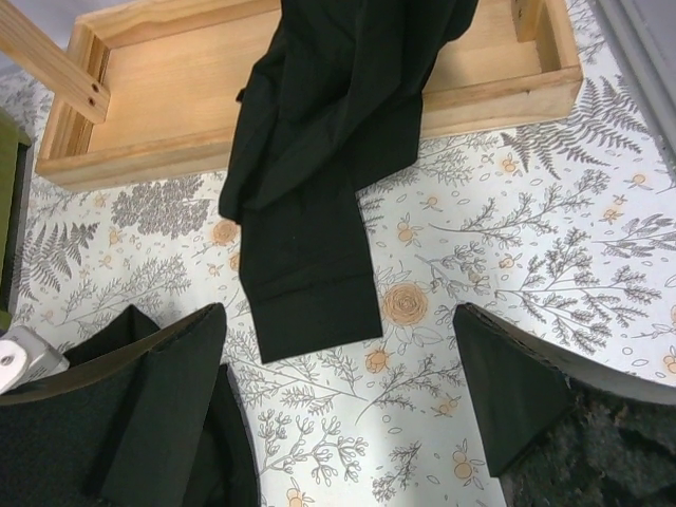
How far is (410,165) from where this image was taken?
0.37 metres

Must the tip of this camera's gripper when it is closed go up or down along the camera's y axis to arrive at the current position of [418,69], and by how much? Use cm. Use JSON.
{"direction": "up", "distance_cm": 14.7}

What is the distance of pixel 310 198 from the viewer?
0.40m

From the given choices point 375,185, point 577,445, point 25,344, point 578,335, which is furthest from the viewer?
point 375,185

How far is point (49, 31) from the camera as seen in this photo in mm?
603

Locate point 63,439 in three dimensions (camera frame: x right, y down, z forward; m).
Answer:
(-0.044, 0.029, 0.064)

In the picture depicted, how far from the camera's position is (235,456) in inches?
13.64

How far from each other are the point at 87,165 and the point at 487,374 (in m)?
0.48

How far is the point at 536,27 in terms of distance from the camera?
404 millimetres

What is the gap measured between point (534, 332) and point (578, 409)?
0.962 feet

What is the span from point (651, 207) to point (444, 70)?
0.773 ft

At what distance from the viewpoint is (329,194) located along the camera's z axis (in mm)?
398

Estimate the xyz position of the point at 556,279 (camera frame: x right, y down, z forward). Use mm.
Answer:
(181, 18, 348)

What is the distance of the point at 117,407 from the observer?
8.0 cm

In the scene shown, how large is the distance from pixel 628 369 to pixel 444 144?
252 millimetres

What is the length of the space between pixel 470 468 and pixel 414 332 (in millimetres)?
114

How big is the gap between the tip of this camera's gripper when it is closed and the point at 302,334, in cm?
23.7

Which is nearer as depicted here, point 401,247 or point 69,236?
point 401,247

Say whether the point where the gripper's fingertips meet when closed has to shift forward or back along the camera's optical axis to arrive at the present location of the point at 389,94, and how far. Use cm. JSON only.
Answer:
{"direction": "forward", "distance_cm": 14.3}

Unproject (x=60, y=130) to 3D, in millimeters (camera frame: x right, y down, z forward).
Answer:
(-334, -152, 485)

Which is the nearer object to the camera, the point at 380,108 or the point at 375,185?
the point at 380,108

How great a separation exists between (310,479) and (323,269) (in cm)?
18.0

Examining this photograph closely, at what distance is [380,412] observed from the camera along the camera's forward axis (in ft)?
1.14

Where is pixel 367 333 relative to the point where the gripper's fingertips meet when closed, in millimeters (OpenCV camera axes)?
(23, 48, 218)

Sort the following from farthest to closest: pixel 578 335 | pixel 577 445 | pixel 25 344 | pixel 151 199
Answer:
pixel 151 199 → pixel 578 335 → pixel 25 344 → pixel 577 445

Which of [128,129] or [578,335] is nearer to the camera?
[578,335]

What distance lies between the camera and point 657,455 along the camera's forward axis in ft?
0.18
